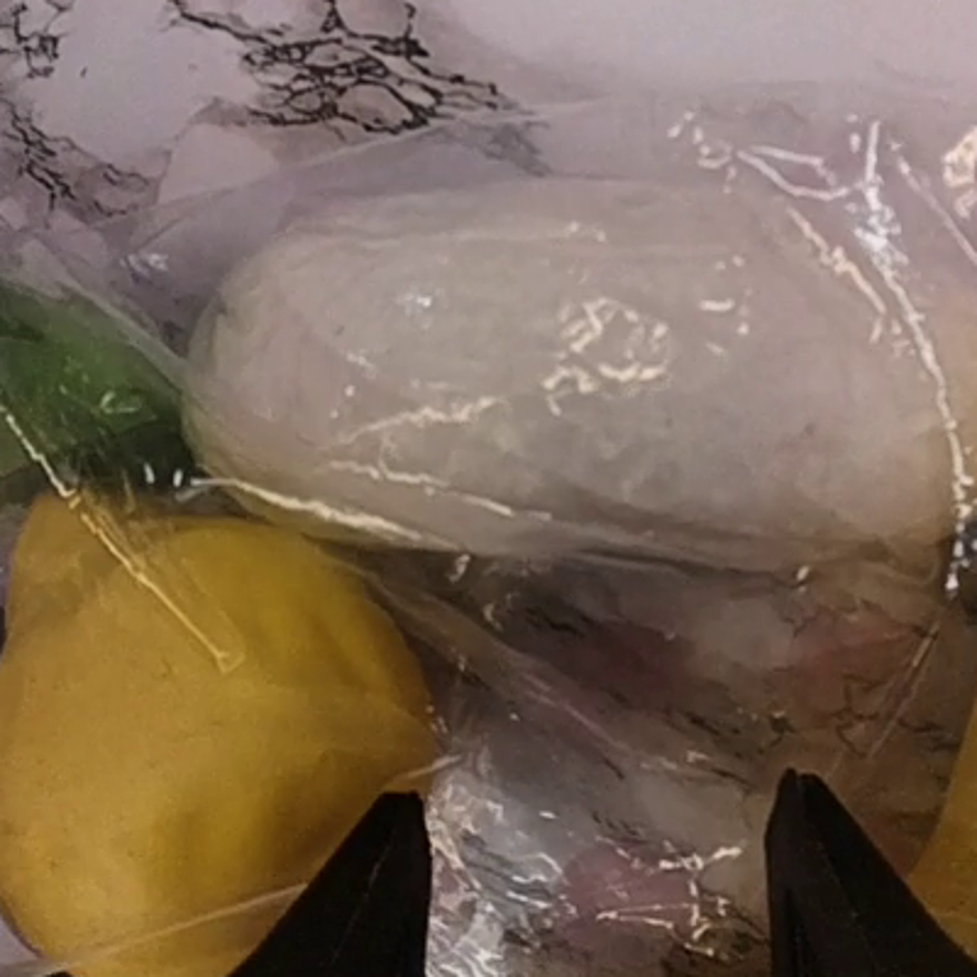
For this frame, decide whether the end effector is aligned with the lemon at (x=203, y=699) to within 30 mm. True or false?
false
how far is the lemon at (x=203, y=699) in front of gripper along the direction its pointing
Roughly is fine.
roughly 7 mm
